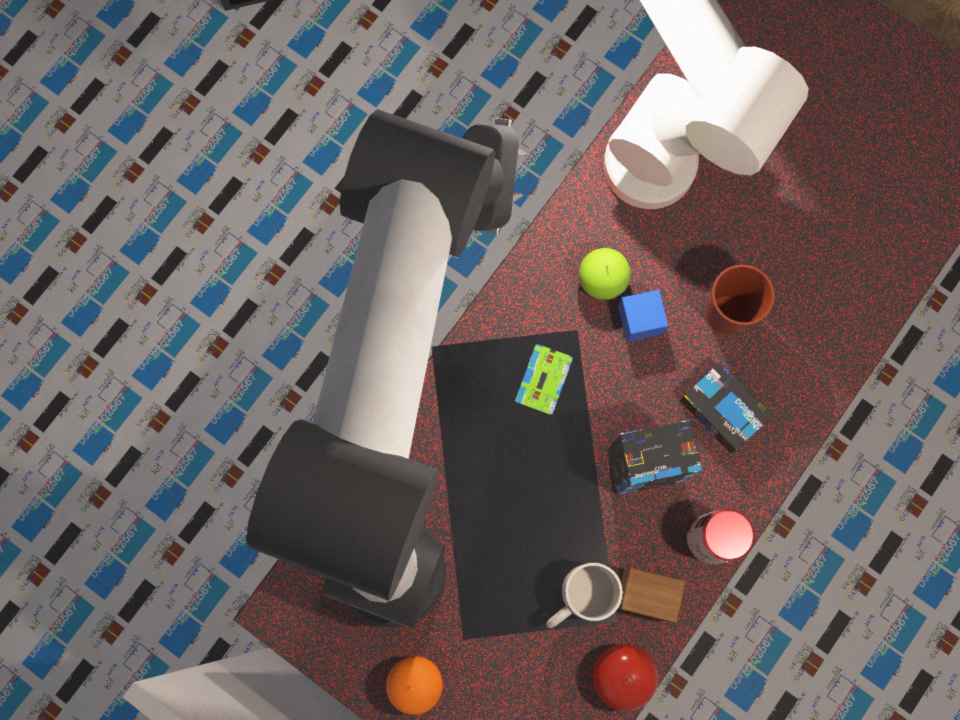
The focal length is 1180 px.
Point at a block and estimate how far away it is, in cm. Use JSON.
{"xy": [651, 594], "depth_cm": 150.3}
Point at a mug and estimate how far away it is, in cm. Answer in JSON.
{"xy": [589, 593], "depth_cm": 156.8}
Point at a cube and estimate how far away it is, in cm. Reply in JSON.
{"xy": [643, 315], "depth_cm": 159.1}
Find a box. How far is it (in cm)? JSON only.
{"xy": [726, 408], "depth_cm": 157.7}
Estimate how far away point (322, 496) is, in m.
0.893
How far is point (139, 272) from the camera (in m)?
2.298
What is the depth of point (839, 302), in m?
1.645
